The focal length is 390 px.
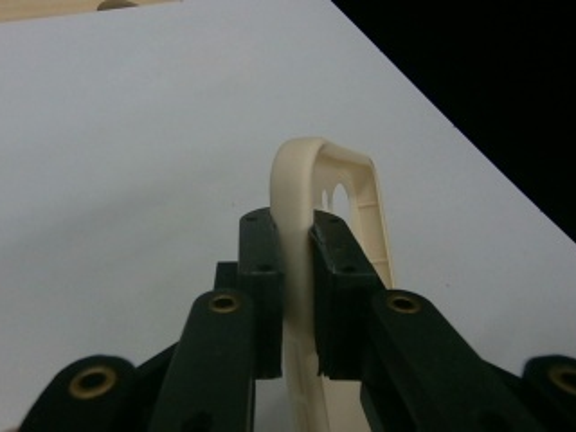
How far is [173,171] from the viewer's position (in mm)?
270

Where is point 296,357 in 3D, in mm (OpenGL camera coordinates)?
(2, -34, -95)

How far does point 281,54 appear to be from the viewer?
1.269 ft

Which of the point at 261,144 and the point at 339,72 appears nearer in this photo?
the point at 261,144

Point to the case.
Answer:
(326, 166)

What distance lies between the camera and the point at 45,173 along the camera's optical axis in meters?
0.230

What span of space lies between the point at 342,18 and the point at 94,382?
0.498m

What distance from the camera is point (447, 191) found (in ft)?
1.258

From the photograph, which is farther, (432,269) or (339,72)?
(339,72)

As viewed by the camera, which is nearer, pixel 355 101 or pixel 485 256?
pixel 485 256

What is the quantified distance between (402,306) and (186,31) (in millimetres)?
349

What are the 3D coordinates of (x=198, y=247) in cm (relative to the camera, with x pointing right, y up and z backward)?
(-5.8, -2.0, -25.0)

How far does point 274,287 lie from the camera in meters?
0.077

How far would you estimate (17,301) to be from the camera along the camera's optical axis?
0.191m

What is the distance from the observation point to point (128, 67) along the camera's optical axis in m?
0.300

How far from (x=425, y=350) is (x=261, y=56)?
1.186 ft

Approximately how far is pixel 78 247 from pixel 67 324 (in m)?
0.045

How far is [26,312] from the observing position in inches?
7.49
